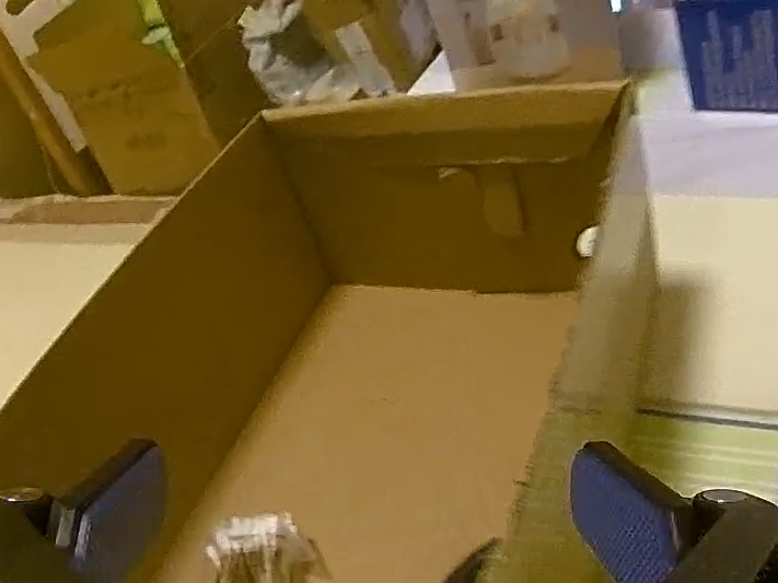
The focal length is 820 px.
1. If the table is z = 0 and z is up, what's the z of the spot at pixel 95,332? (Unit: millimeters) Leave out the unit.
128
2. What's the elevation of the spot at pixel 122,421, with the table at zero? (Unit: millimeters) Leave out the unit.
86
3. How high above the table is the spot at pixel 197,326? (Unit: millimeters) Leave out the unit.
80
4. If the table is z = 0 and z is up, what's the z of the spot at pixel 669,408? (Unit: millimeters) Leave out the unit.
0
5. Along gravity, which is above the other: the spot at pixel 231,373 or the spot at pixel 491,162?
spot at pixel 491,162
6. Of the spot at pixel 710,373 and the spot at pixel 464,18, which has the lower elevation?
spot at pixel 710,373
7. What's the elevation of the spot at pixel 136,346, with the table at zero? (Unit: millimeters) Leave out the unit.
105
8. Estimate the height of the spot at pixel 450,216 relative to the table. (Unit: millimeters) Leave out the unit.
61
